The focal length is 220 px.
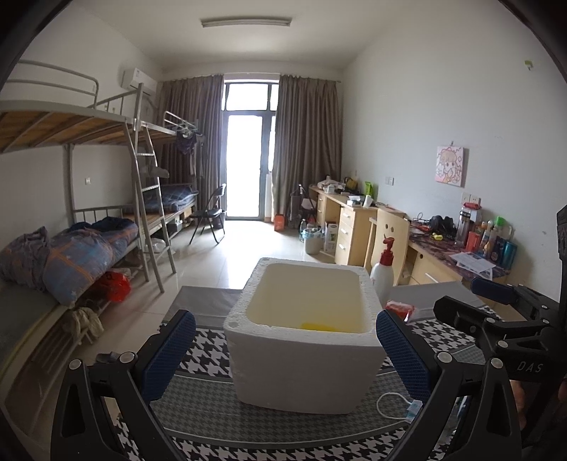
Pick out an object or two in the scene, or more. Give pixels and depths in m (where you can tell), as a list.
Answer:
- white foam box [305, 340]: 0.190 m
- rolled-up blue blanket [84, 248]
- cloth [198, 357]: 0.329 m

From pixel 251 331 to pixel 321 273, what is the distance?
172mm

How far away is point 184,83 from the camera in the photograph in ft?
9.126

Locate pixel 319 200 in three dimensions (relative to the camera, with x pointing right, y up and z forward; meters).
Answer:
(0.482, 0.641, 2.973)

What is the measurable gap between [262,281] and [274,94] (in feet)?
13.268

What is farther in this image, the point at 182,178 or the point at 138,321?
the point at 182,178

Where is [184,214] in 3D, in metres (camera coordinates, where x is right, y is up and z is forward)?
(-1.543, 0.505, 3.074)

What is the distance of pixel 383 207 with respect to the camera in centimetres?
206.5

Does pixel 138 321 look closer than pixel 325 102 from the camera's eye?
Yes

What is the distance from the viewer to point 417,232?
47.43 inches

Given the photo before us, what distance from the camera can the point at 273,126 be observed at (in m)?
3.438

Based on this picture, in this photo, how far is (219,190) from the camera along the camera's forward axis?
2778 mm

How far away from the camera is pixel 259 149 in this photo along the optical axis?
3.589 metres

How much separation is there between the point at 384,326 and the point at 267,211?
3938mm

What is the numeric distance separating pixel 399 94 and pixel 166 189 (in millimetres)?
3550

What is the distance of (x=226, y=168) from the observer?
360.4 centimetres

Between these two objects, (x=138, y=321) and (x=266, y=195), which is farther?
(x=266, y=195)

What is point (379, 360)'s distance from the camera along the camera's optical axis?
18.9 cm
